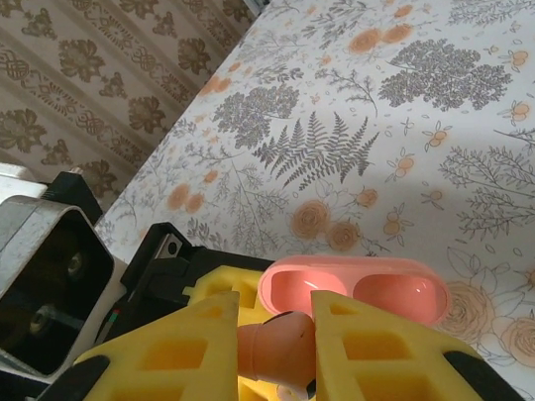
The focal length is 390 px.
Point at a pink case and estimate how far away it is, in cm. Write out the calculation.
Position in the image: (402, 287)
Edges: (260, 280), (449, 294)
Apparent size = √((449 - 260)² + (294 - 280)²) = 190 px
Actual size ≈ 5.9 cm
Depth = focal length · actual size / apparent size = 390 · 5.9 / 190 = 12.1 cm
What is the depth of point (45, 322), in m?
0.113
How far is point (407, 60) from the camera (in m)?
0.403
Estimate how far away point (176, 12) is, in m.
0.687
